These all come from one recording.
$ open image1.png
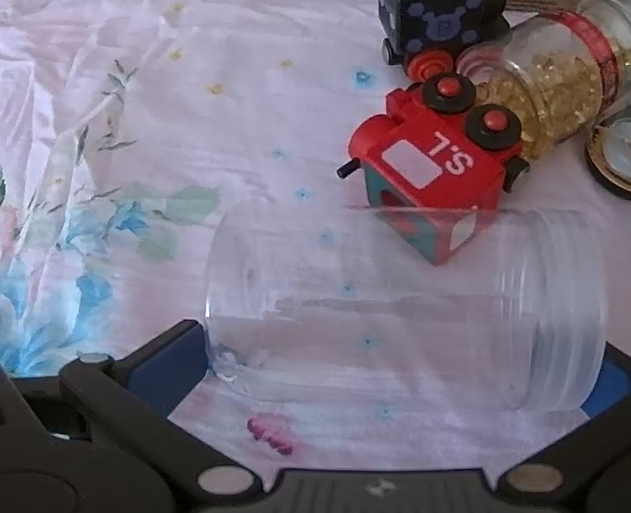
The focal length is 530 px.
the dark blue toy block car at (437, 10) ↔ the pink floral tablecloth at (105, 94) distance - 15.1 centimeters
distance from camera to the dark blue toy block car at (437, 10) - 17.2 centimeters
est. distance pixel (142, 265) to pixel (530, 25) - 15.8 centimeters
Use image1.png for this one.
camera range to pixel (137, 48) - 23.8 centimeters
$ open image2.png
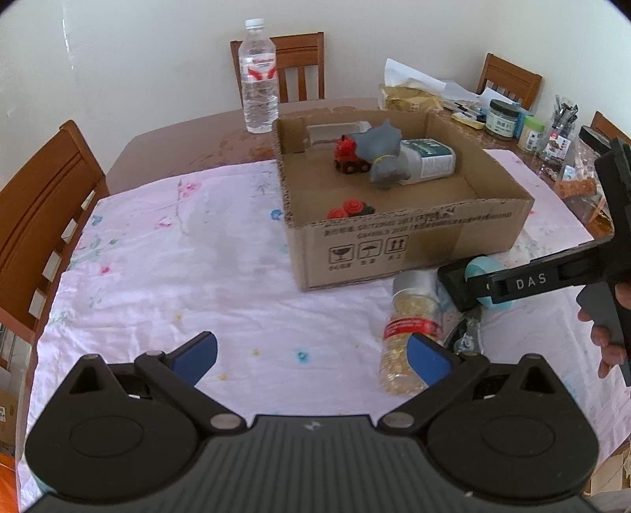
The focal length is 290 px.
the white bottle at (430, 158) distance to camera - 31.5 centimeters
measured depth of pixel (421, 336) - 12.5 centimeters
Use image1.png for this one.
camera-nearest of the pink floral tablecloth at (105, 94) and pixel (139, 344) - pixel (139, 344)
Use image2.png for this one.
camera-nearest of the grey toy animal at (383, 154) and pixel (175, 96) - the grey toy animal at (383, 154)
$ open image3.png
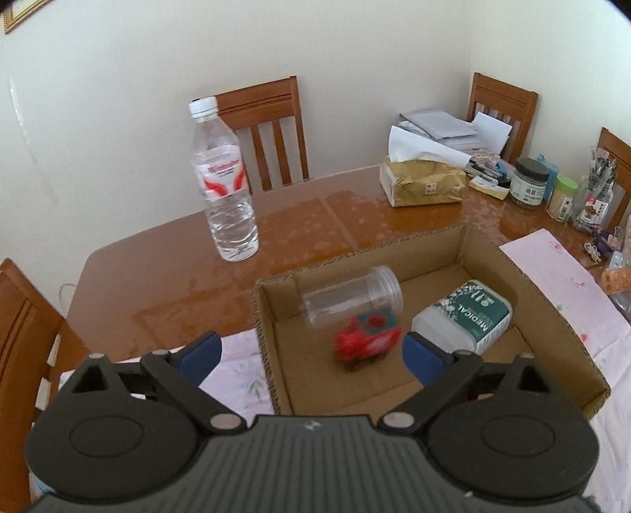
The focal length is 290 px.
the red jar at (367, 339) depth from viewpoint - 23.0 centimeters
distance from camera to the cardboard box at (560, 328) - 18.6 centimeters
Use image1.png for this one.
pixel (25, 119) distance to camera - 22.3 centimeters
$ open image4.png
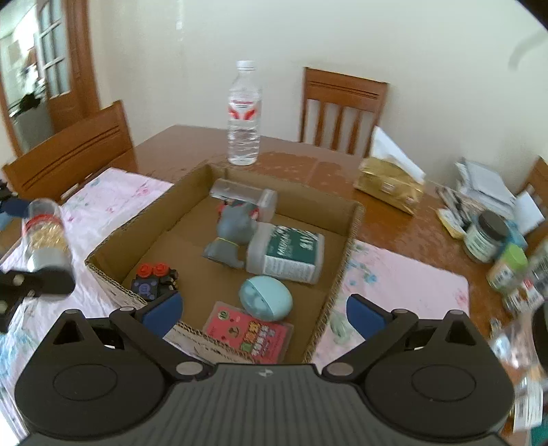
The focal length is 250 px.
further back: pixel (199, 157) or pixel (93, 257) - pixel (199, 157)
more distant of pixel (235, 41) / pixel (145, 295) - pixel (235, 41)
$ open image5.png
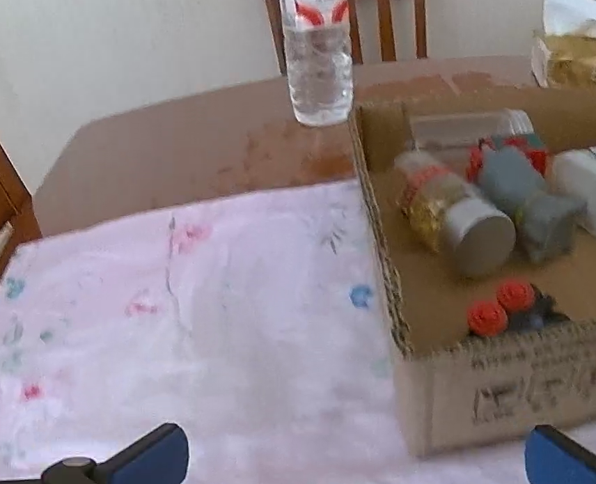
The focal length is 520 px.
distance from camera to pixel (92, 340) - 31.6 centimeters
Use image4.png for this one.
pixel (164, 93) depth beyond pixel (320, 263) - 108.6 centimeters
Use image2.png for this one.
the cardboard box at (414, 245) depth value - 24.2 centimeters
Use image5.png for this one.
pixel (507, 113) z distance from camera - 34.9 centimeters
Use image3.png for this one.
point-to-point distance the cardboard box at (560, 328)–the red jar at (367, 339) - 18.1 centimeters
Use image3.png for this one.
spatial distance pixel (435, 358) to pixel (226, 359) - 23.5 centimeters
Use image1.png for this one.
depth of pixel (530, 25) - 15.9 centimeters
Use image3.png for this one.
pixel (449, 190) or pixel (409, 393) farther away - pixel (449, 190)
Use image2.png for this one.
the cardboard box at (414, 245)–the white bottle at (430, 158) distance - 14.2 centimeters
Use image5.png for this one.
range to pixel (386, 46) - 118.8 centimeters
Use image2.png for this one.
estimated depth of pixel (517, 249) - 28.8 centimeters
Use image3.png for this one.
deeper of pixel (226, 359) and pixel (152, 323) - pixel (152, 323)
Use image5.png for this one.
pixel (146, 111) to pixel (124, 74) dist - 69.9 centimeters
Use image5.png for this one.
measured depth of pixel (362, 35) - 118.8 centimeters
